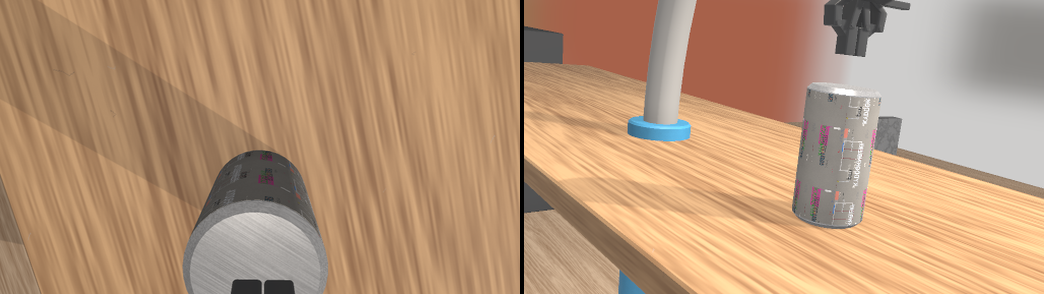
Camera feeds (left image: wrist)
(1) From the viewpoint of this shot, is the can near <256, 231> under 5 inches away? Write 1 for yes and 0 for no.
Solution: 0
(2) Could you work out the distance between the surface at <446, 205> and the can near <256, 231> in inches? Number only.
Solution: 7.2
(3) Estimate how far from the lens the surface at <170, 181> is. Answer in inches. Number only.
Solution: 12.2
